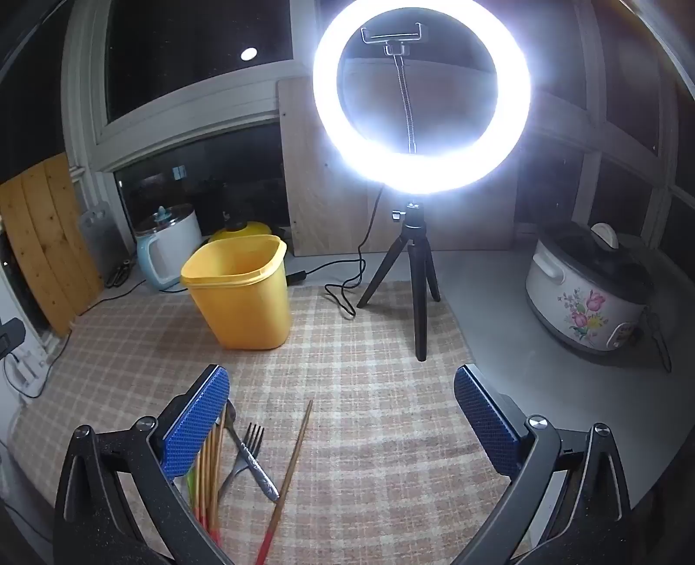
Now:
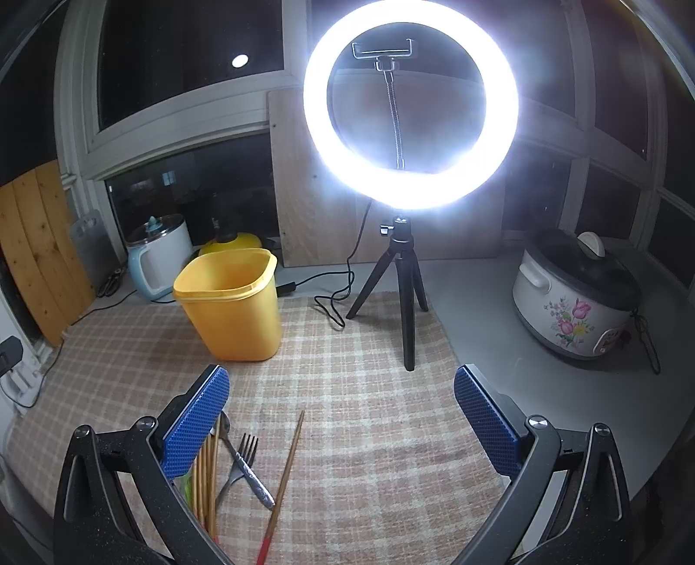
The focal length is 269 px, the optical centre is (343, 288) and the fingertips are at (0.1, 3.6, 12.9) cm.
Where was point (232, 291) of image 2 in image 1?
[240, 277]
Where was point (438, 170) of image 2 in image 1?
[450, 153]
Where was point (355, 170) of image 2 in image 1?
[366, 154]
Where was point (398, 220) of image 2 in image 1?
[410, 205]
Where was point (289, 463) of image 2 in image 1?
[295, 455]
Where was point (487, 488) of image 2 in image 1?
[498, 484]
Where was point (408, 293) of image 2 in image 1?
[420, 281]
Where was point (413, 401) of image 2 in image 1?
[424, 393]
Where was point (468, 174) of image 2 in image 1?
[481, 157]
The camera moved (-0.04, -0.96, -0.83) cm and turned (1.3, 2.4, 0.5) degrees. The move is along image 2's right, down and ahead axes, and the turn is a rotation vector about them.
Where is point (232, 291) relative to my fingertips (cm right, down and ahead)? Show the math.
In image 1: (240, 277)
Lens distortion: small
Without the rotation = (240, 277) rotated by (-1.3, -2.4, -0.5) degrees = (227, 284)
Parallax in y = 284 - 291 = -7 px, too small to triangulate
Estimated depth ≈ 30.0 cm
Right of the camera ≈ -13.2 cm
Down from the camera ≈ 0.4 cm
From the fingertips = (right, down, depth) - fingertips = (-13.2, 0.4, 30.0) - (0.1, 3.6, 12.9) = (-13.3, -3.2, 17.1) cm
Is that point where the fingertips would close? no
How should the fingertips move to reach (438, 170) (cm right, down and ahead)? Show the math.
In image 1: (450, 153)
Lens distortion: too large to triangulate
Estimated depth ≈ 25.3 cm
Right of the camera ≈ 10.1 cm
Down from the camera ≈ -12.6 cm
From the fingertips = (right, down, depth) - fingertips = (10.1, -12.6, 25.3) - (0.1, 3.6, 12.9) = (10.0, -16.2, 12.4) cm
Is that point where the fingertips would close? no
